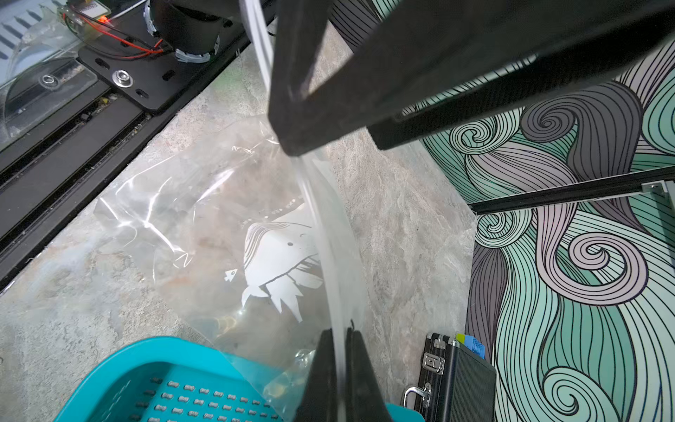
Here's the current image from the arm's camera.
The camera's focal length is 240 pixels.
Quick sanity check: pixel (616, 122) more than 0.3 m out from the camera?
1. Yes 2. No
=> 1
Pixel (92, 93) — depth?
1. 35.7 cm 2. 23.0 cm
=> 2
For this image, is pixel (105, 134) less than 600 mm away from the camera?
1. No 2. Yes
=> 2
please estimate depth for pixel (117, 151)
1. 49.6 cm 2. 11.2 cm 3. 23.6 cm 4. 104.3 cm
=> 3
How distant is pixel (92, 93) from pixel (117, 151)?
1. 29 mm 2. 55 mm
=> 2
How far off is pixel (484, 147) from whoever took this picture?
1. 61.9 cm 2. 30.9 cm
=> 1
